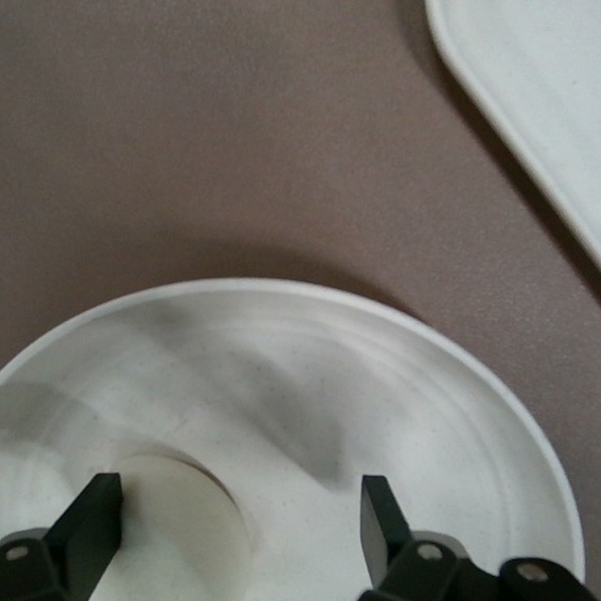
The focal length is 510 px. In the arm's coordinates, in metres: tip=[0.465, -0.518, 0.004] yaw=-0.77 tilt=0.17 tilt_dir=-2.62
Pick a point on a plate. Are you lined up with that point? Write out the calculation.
Plate: pixel (271, 395)
Going straight down, the gripper lands at: (243, 505)
Gap right in the picture ≈ 0.011 m
Gap up in the picture ≈ 0.039 m
Picture right, in the arm's axes = (cos(yaw), sin(yaw)) = (cos(-0.77), sin(-0.77)) = (0.718, -0.696)
Picture up, in the arm's axes = (-sin(yaw), cos(yaw)) = (0.696, 0.718)
Move = gap right × picture right + gap up × picture up = 0.011 × (0.718, -0.696) + 0.039 × (0.696, 0.718) = (0.035, 0.020) m
New position = tip + move = (0.465, -0.518) + (0.035, 0.020) = (0.500, -0.498) m
Length of the move = √(0.035² + 0.020²) = 0.040 m
Lined up (within 0.02 m)? 0.040 ≥ 0.02, so no
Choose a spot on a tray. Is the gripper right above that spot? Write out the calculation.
Tray: pixel (585, 132)
Going straight down, the gripper lands at: (243, 505)
Gap right in the picture ≈ 0.095 m
Gap up in the picture ≈ 0.115 m
Picture right, in the arm's axes = (cos(yaw), sin(yaw)) = (cos(-0.77), sin(-0.77)) = (0.718, -0.696)
Picture up, in the arm's axes = (-sin(yaw), cos(yaw)) = (0.696, 0.718)
Move = gap right × picture right + gap up × picture up = 0.095 × (0.718, -0.696) + 0.115 × (0.696, 0.718) = (0.148, 0.016) m
New position = tip + move = (0.465, -0.518) + (0.148, 0.016) = (0.613, -0.502) m
Length of the move = √(0.148² + 0.016²) = 0.149 m
Lined up (within 0.02 m)? 0.149 ≥ 0.02, so no
